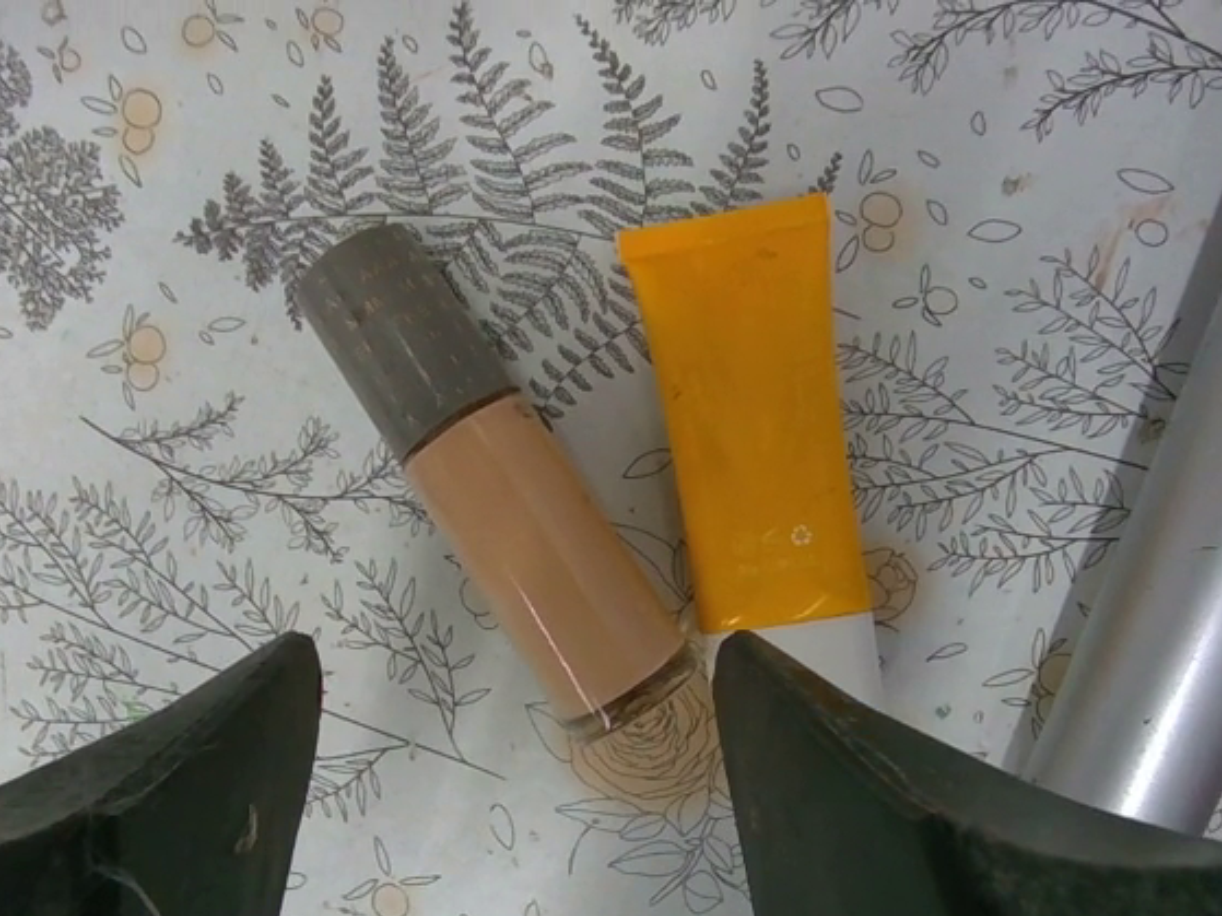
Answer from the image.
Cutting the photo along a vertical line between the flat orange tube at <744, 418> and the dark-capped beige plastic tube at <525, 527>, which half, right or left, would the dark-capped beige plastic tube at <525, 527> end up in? Left.
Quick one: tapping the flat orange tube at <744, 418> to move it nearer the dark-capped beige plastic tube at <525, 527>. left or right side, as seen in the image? Right.
